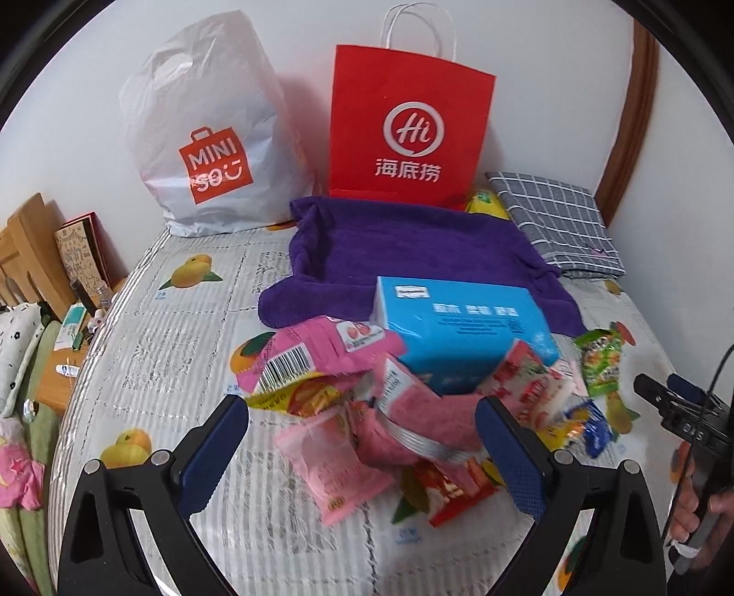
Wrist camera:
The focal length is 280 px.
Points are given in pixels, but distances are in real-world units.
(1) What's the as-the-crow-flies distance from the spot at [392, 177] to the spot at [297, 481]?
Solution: Straight-line distance, the spot at [392, 177] to the spot at [297, 481]: 38.8 cm.
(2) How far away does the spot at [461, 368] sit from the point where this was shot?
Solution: The estimated depth of the spot at [461, 368] from the camera is 19.3 cm.
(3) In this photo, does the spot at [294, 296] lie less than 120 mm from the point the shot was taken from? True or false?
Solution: false
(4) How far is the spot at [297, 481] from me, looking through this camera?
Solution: Along the camera's viewing axis, the spot at [297, 481] is 16.6 cm out.
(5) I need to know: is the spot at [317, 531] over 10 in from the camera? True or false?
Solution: false
